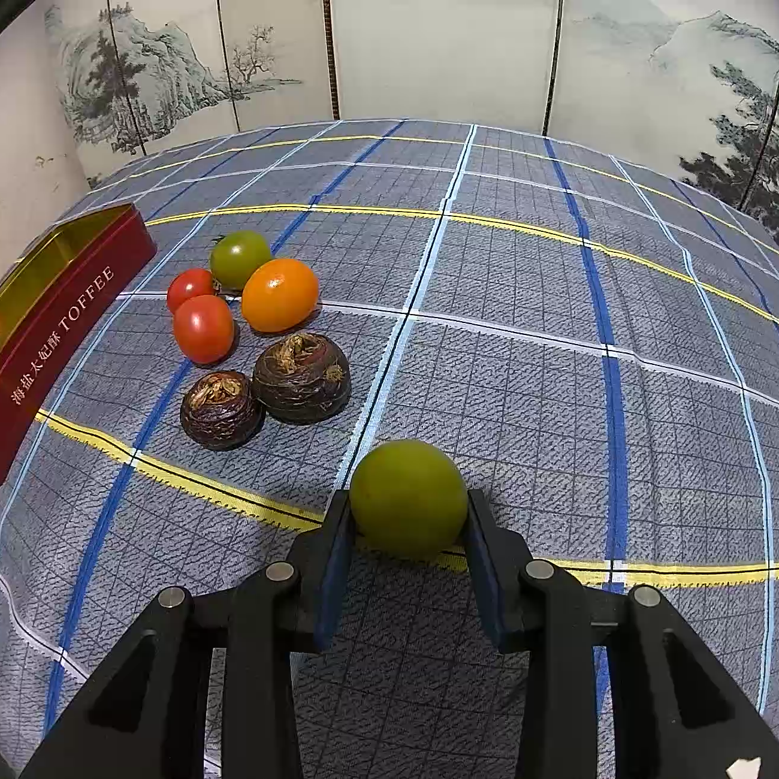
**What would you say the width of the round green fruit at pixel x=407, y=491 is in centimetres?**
Roughly 3.4 centimeters

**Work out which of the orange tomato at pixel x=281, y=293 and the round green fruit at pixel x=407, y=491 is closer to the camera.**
The round green fruit

